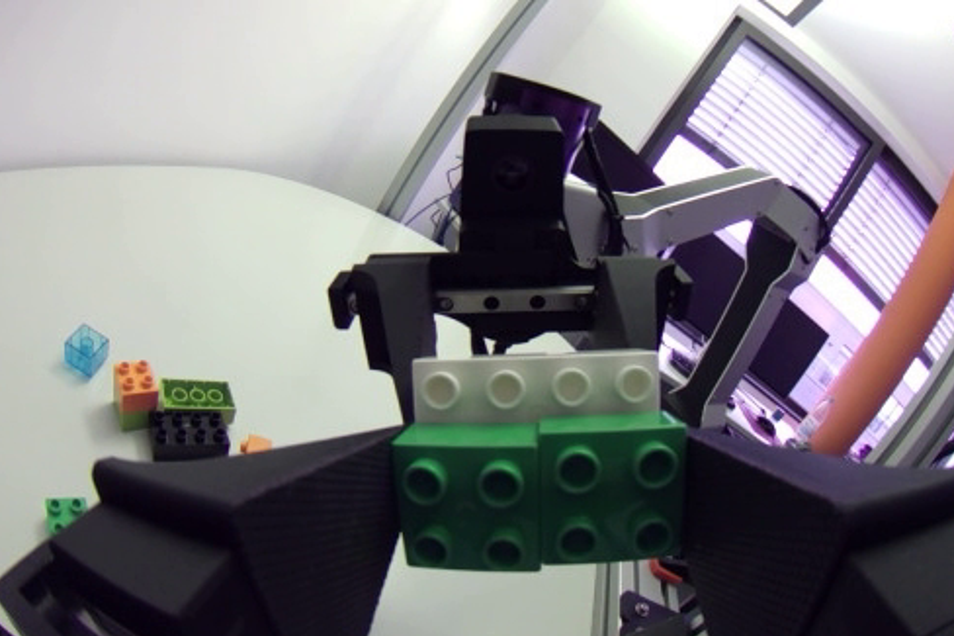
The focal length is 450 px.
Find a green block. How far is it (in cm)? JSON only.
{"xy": [552, 488], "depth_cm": 9.7}
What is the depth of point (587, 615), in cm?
34.1
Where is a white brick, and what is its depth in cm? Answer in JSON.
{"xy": [542, 384], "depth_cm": 11.3}
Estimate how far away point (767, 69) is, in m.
2.098
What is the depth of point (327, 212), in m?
0.819
